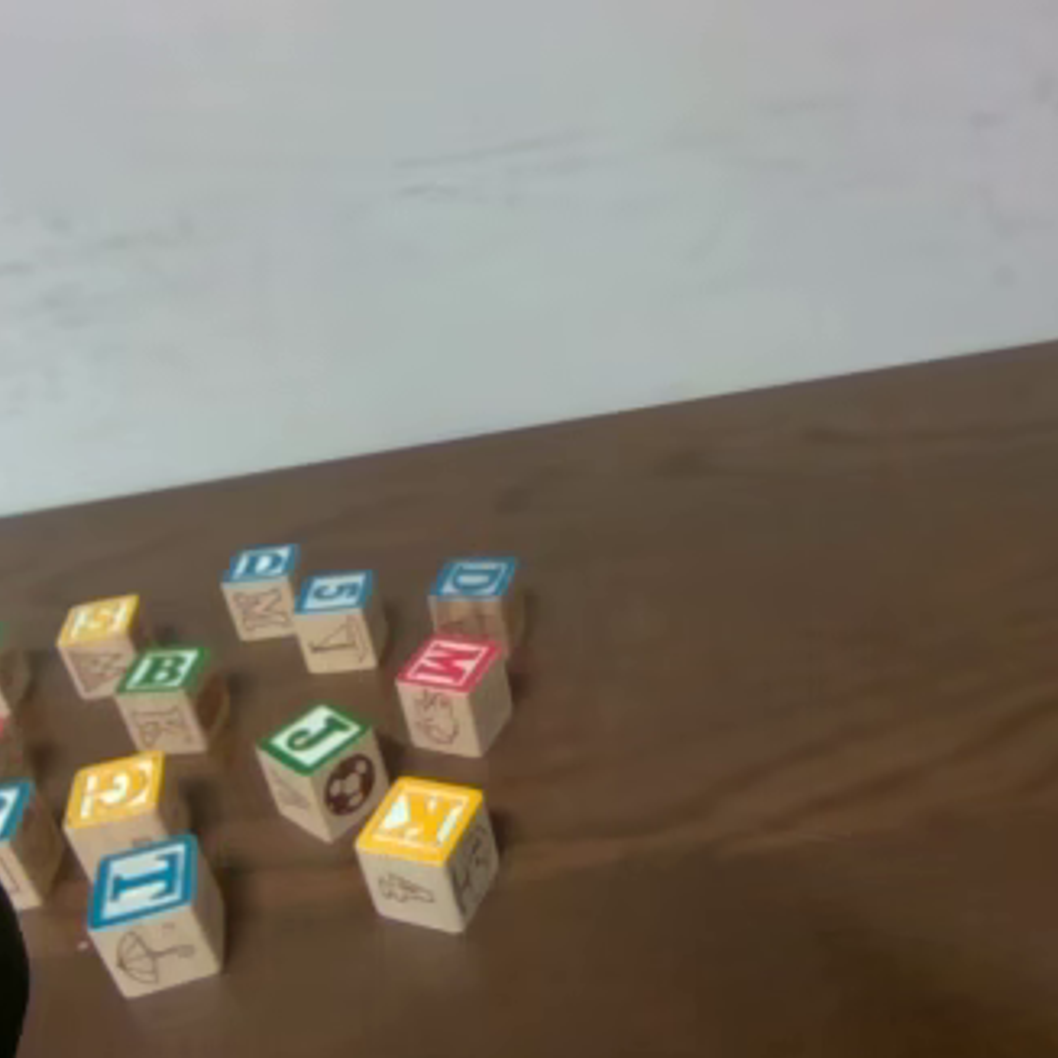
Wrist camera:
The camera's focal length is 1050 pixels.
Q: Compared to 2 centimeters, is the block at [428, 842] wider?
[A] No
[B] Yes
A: B
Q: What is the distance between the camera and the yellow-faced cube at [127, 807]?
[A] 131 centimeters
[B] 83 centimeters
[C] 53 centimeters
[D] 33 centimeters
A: D
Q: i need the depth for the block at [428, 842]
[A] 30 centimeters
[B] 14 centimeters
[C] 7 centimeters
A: A
